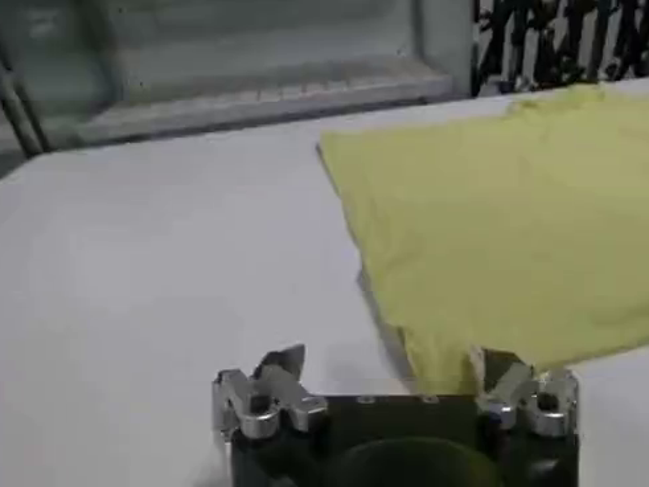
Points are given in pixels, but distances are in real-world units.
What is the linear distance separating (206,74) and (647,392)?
1.406 meters

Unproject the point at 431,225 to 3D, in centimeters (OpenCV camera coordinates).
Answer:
(8.6, -1.4, 34.5)

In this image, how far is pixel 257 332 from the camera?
0.266m

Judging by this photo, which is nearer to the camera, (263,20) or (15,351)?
(15,351)

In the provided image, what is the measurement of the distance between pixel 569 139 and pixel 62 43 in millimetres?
1176

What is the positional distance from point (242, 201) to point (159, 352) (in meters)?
0.199

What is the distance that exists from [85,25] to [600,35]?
56.34 inches

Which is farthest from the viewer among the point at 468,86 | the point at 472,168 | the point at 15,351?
the point at 468,86

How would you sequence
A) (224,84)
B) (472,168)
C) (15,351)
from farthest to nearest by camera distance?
(224,84) → (472,168) → (15,351)

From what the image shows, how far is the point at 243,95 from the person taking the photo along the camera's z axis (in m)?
1.132

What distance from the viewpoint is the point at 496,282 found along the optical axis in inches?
10.70

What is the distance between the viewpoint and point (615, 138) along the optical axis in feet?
1.489

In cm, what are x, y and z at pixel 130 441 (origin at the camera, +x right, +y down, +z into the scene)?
(-9.1, 9.3, 21.2)

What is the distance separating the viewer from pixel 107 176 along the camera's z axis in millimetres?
544

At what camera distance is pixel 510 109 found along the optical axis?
0.575 metres

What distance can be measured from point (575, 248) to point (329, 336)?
18.3 centimetres

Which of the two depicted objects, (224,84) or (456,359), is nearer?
(456,359)

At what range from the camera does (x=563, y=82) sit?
1.186 metres

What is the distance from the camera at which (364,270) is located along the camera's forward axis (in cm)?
30.5

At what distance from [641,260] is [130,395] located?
321mm

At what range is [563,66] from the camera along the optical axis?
1.173 meters

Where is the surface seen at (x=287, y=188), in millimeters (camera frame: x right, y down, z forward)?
(-36, -55, 446)
